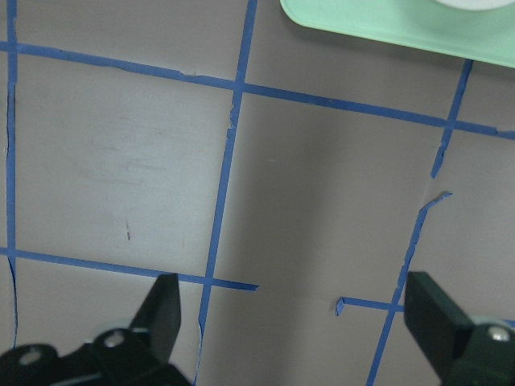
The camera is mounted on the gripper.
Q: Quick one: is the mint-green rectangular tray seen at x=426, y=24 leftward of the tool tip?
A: nope
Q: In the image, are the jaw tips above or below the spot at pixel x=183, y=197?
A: The jaw tips appear below the spot at pixel x=183, y=197 in the image.
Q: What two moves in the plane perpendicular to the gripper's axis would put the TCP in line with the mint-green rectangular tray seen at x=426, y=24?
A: The gripper should go 15 cm right and 16 cm up.
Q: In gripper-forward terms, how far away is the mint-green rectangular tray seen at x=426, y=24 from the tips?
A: 27 cm ahead.
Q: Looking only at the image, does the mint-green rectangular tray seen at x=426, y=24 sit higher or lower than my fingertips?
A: The mint-green rectangular tray seen at x=426, y=24 is higher in the image.
